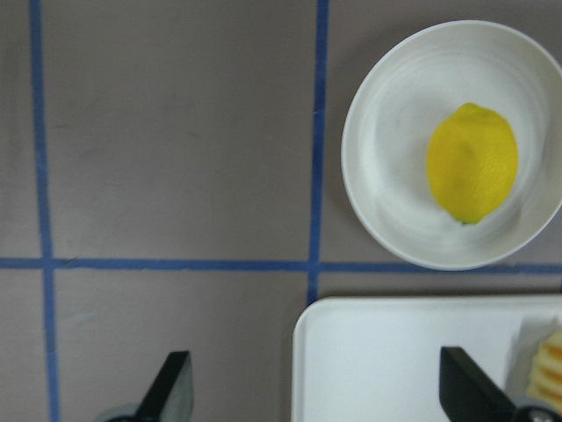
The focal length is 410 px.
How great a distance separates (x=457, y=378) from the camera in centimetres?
13.0

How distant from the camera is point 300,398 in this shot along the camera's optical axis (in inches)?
15.18

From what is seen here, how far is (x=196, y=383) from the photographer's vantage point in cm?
38.3

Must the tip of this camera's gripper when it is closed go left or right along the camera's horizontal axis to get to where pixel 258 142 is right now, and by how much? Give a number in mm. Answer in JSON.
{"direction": "left", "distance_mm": 33}

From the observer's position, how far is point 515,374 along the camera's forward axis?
38.9cm

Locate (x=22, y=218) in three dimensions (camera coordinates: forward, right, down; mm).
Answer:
(356, -228, 7)

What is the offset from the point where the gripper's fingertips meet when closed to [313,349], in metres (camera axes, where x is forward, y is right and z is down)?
(0.219, 0.017, 0.071)

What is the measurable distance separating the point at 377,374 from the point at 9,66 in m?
0.422

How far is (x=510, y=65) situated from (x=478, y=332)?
23.9 centimetres

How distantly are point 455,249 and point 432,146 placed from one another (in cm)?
9.7

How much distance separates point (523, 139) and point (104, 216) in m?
0.372

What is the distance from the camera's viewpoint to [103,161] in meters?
0.351

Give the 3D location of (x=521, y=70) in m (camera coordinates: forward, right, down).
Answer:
(0.339, 0.199, -0.117)

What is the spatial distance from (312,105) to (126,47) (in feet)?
0.531

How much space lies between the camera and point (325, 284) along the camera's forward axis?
373 mm

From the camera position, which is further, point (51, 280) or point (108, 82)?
point (51, 280)

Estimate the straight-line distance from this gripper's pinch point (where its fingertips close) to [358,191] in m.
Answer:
0.205

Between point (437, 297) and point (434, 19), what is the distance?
0.243 metres

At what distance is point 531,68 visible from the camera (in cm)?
33.5

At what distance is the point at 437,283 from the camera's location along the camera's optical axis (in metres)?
0.376

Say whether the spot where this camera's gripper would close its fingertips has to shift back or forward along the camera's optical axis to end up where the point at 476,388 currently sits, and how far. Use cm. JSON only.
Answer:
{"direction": "back", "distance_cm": 4.3}

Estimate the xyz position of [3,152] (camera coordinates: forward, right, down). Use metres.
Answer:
(0.348, -0.239, -0.050)

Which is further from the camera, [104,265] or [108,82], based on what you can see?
[104,265]

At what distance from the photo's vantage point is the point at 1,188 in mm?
352
